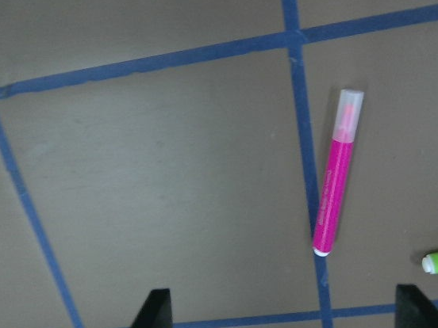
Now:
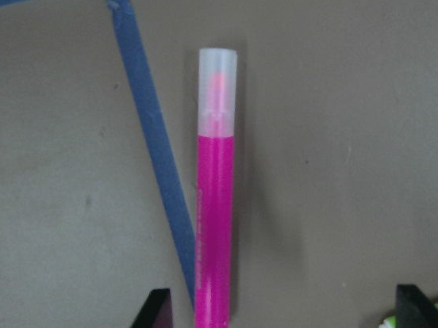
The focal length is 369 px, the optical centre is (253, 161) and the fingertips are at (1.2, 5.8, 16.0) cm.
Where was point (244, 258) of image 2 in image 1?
[347, 211]
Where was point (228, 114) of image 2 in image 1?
[353, 129]
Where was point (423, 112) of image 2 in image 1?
out of view
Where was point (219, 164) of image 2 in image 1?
[342, 157]
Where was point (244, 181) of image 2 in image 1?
[354, 166]
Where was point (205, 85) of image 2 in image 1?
[341, 111]
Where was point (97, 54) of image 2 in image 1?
[278, 87]
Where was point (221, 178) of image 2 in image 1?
[342, 165]
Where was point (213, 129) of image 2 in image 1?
[343, 138]
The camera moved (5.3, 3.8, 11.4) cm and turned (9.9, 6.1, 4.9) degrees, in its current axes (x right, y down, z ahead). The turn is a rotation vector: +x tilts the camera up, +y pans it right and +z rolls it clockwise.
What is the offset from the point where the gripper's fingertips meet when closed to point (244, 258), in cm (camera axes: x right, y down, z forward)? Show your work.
Match in image 1: (347, 211)
Lens distortion: small
With the camera's turn undone = (347, 211) rotated by (-9.9, -6.1, -4.9) degrees = (315, 269)
Shift in x = 315 − 244 = 71 px
Pixels from centre = 315 − 253 = 62 px
Depth = (focal length × move right − pixels from centre × move ahead) / shift = (369 × 5.3 − 62 × 11.4) / 71 = (1955.7 − 706.8) / 71 = 1248.9 / 71 = 17.6 cm
Right of the camera = (x − centre x) × depth / focal length = (244 − 253) × 17.6 / 369 = -0.4 cm
Down from the camera = (y − centre y) × depth / focal length = (258 − 161) × 17.6 / 369 = 4.6 cm
Offset = (right, down, depth) − fingertips = (-0.4, 4.6, 17.6) − (1.2, 5.8, 16.0) = (-1.6, -1.2, 1.6) cm
Between the fingers? no
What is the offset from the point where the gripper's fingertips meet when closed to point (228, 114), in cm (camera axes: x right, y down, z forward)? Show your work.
Match in image 1: (353, 129)
Lens distortion: small
With the camera's turn undone = (353, 129) rotated by (-9.9, -6.1, -4.9) degrees = (311, 186)
Shift in x = 311 − 228 = 83 px
Pixels from centre = 311 − 253 = 58 px
Depth = (focal length × move right − pixels from centre × move ahead) / shift = (369 × 5.3 − 58 × 11.4) / 83 = (1955.7 − 661.2) / 83 = 1294.5 / 83 = 15.6 cm
Right of the camera = (x − centre x) × depth / focal length = (228 − 253) × 15.6 / 369 = -1.1 cm
Down from the camera = (y − centre y) × depth / focal length = (114 − 161) × 15.6 / 369 = -2.0 cm
Offset = (right, down, depth) − fingertips = (-1.1, -2.0, 15.6) − (1.2, 5.8, 16.0) = (-2.3, -7.8, -0.4) cm
Between the fingers? no
